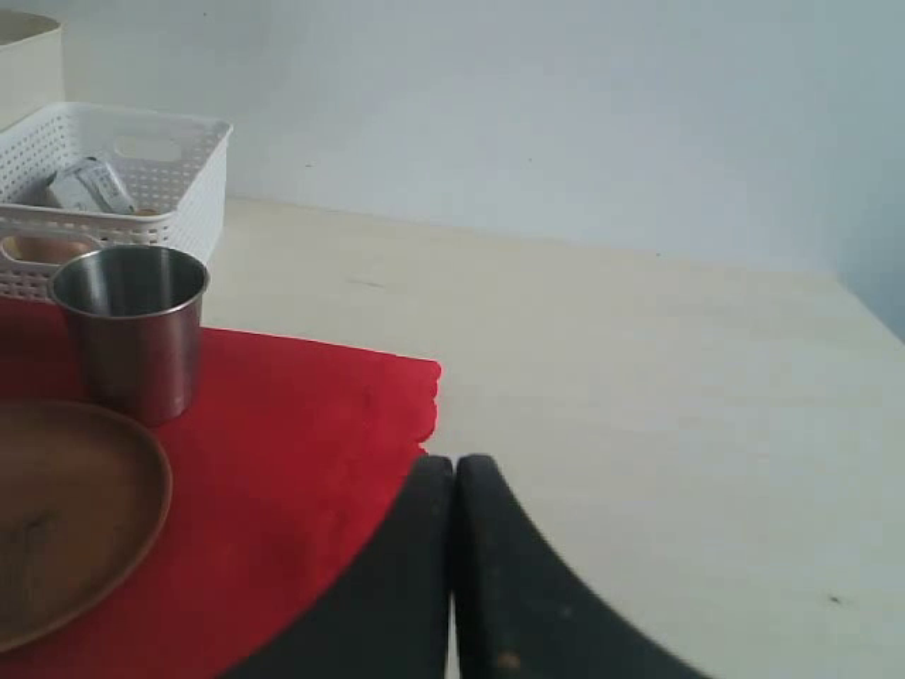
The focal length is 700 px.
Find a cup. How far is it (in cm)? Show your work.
Location: (127, 297)
Edges: (112, 408), (133, 247)
Apparent size = √((133 - 112)² + (408 - 247)²) = 162 px
True size ≈ 9.2 cm
Depth = focal length × true size / apparent size = 700 × 9.2 / 162 = 39.8 cm
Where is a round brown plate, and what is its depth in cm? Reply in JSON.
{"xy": [86, 480], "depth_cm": 34.4}
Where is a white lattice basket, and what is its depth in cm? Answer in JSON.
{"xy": [167, 156], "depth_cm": 61.3}
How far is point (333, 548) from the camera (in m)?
0.333
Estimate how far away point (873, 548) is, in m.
0.397
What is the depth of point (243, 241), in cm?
61.7
